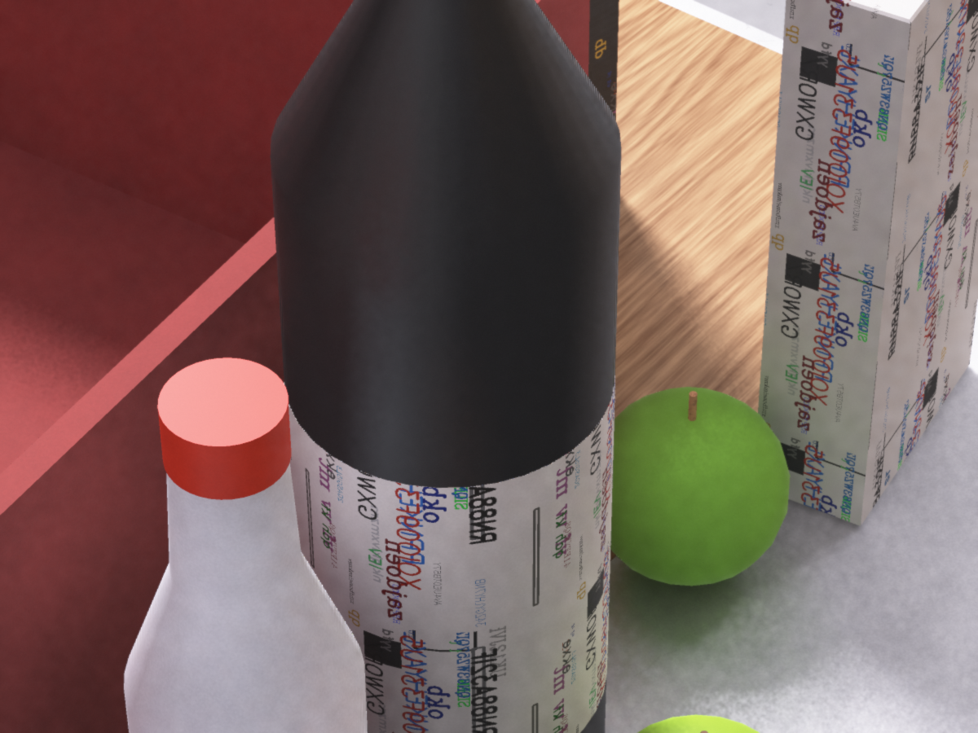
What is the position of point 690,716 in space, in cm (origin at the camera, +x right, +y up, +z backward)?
(5.7, -9.8, -93.9)

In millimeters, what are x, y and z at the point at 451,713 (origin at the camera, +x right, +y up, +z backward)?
(-10, -95, -914)

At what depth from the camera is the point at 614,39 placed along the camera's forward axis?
114.6 cm

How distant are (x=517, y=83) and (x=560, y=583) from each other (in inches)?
6.26

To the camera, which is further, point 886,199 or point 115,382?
point 886,199

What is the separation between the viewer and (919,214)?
1.004 meters

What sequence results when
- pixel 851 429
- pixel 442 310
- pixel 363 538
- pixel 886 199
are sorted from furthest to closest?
pixel 851 429, pixel 886 199, pixel 363 538, pixel 442 310

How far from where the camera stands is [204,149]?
114.7cm

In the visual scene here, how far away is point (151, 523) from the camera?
35.35 inches

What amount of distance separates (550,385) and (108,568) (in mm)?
133

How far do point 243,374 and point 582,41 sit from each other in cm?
28.1

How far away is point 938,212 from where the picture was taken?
3.354ft

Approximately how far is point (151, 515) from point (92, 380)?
0.731ft

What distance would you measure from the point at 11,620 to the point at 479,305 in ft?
0.486

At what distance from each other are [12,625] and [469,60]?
19.1 centimetres

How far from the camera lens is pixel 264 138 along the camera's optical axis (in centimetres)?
112.6

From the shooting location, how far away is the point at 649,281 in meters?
1.154

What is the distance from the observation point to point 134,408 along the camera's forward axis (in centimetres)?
86.7

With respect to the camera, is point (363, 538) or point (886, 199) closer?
point (363, 538)

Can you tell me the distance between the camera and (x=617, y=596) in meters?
1.043

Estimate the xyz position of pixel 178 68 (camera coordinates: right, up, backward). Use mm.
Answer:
(-105, 101, -1129)

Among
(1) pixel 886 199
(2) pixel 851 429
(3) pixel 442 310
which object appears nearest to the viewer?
(3) pixel 442 310
